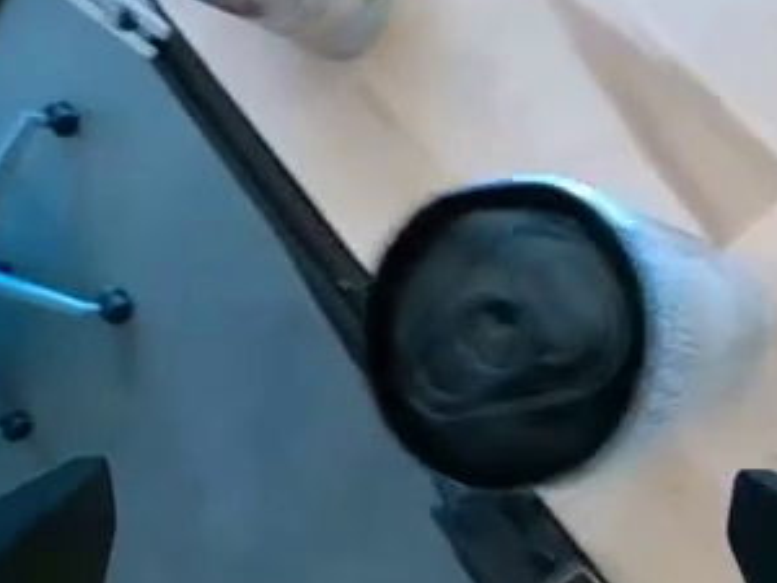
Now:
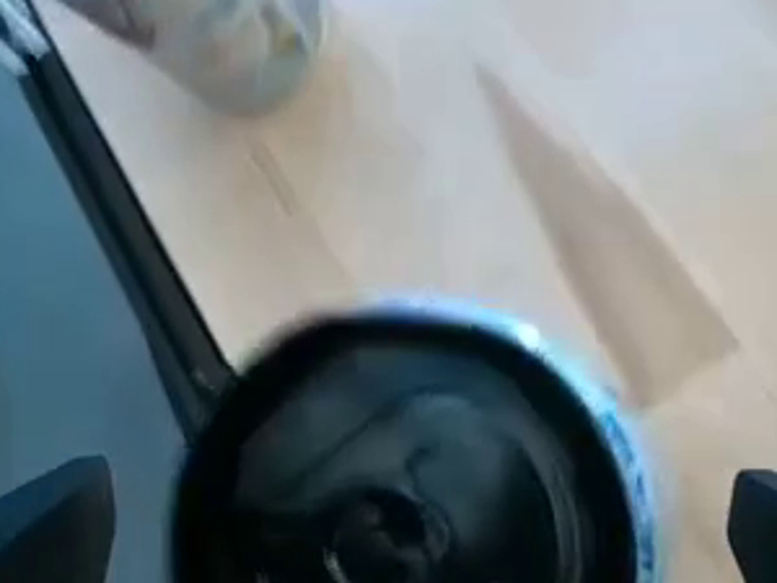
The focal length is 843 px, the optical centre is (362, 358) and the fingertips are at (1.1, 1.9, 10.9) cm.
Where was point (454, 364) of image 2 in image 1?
[526, 211]
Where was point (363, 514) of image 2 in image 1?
[484, 317]
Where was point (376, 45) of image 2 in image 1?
out of view
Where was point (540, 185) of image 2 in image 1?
[605, 68]
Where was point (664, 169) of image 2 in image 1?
[712, 34]
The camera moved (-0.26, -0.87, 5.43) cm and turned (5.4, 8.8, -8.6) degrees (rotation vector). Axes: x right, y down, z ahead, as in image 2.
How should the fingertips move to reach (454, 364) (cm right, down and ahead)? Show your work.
Match in image 1: (526, 211)
Lens distortion: small
With the camera's turn undone = (526, 211) rotated by (-5.4, -8.8, 8.6) degrees = (407, 309)
Parallax in y = 309 - 364 = -55 px
Pixels from centre = 309 - 358 = -49 px
Depth = (focal length × move down - pixels from centre × move ahead) / parallax = (843 × (-0.87) - (-49) × 5.43) / (-55) = (-733.41 - (-266.07)) / (-55) = -467.34 / (-55) = 8.5 cm
Right of the camera = (x - centre x) × depth / focal length = (454 - 362) × 8.5 / 843 = 0.9 cm
Down from the camera = (y - centre y) × depth / focal length = (364 - 358) × 8.5 / 843 = 0.1 cm
From the fingertips = (right, down, depth) - fingertips = (0.9, 0.1, 8.5) - (1.1, 1.9, 10.9) = (-0.2, -1.8, -2.4) cm
Between the fingers? no
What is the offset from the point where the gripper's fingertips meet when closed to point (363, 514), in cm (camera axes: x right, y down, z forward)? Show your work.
Match in image 1: (484, 317)
Lens distortion: small
With the camera's turn undone = (484, 317) rotated by (-5.4, -8.8, 8.6) degrees = (353, 405)
Parallax in y = 405 - 514 = -109 px
Pixels from centre = 405 - 358 = 47 px
Depth = (focal length × move down - pixels from centre × move ahead) / parallax = (843 × (-0.87) - 47 × 5.43) / (-109) = (-733.41 - 255.21) / (-109) = -988.62 / (-109) = 9.1 cm
Right of the camera = (x - centre x) × depth / focal length = (363 - 362) × 9.1 / 843 = 0.0 cm
Down from the camera = (y - centre y) × depth / focal length = (514 - 358) × 9.1 / 843 = 1.7 cm
From the fingertips = (right, down, depth) - fingertips = (0.0, 1.7, 9.1) - (1.1, 1.9, 10.9) = (-1.1, -0.2, -1.8) cm
Between the fingers? yes
